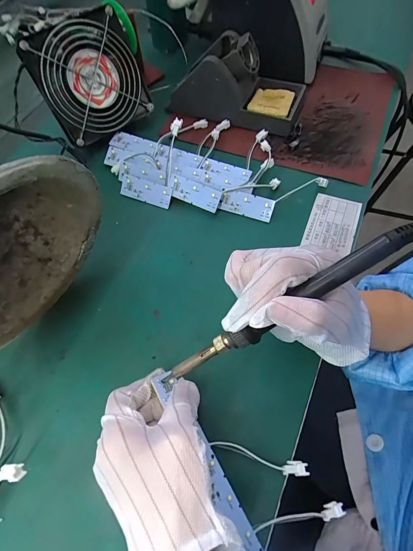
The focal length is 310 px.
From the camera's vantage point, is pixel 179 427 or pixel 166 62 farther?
pixel 166 62

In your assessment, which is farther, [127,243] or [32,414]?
[127,243]

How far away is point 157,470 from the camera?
0.592 ft

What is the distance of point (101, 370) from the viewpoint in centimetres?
28.9

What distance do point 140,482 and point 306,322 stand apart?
0.133 metres

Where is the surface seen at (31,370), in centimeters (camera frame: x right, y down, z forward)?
(-16.4, 8.9, 29.2)

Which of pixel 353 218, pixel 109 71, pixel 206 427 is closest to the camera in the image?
pixel 206 427

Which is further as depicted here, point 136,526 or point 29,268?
point 29,268

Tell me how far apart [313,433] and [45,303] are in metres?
0.393

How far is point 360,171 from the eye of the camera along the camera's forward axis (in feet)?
1.224

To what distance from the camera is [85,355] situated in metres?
0.294

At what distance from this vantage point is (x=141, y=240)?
356 mm

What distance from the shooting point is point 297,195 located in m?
0.353

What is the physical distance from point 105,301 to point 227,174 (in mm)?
202

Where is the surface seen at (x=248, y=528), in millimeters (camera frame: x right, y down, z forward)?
(29, 177, 218)

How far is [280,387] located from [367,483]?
228 millimetres

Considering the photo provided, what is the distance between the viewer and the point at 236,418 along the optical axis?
26.2 cm

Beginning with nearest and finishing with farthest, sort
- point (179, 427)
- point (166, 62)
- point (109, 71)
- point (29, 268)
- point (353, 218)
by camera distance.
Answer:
point (179, 427), point (29, 268), point (353, 218), point (109, 71), point (166, 62)

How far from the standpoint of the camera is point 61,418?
267 millimetres

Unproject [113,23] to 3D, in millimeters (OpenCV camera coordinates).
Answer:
(-108, -293, 363)

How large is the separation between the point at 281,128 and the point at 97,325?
329 millimetres

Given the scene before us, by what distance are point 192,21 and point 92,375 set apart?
20.68 inches

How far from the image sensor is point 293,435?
0.828 ft
